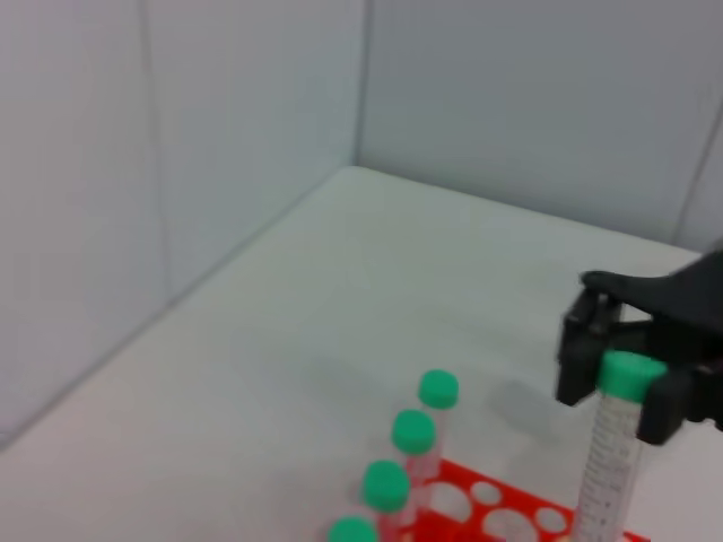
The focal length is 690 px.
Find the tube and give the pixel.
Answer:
(601, 456)

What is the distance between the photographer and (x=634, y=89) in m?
0.711

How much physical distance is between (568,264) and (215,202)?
0.364 metres

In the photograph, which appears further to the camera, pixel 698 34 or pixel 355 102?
pixel 355 102

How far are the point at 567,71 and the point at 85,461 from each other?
58.8 cm

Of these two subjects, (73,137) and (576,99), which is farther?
(576,99)

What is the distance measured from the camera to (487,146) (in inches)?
31.40

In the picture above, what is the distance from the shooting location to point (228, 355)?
21.31 inches

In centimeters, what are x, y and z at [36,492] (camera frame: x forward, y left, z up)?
(42.1, 19.2, -13.3)

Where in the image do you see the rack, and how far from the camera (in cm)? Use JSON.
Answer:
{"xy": [497, 522], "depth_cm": 37.3}

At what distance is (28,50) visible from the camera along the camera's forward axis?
0.366 meters

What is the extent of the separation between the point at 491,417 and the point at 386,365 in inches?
3.59

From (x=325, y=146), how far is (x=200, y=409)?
0.374 metres

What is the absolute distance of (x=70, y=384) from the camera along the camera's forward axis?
489 millimetres

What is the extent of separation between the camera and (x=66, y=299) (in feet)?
1.498

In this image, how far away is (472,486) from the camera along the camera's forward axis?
39.1 centimetres

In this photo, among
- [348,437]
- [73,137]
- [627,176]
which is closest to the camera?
[73,137]

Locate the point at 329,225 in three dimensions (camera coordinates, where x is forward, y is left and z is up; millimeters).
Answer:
(730, 26, 52)

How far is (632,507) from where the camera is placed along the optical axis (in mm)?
455
